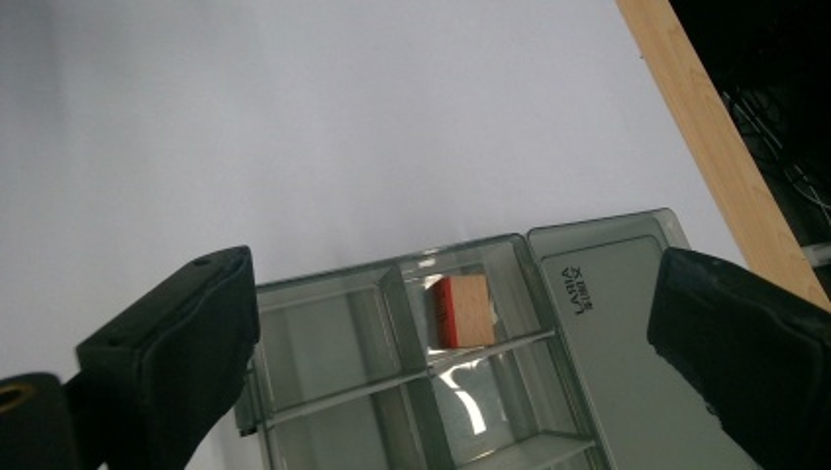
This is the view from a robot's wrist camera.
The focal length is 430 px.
What gripper opening do I need for the small wooden block? Reply in plain English. -> I'd say 2.6 cm.
what is distance of the small wooden block to the camera
Reply in plain English. -> Close to 21.2 cm.
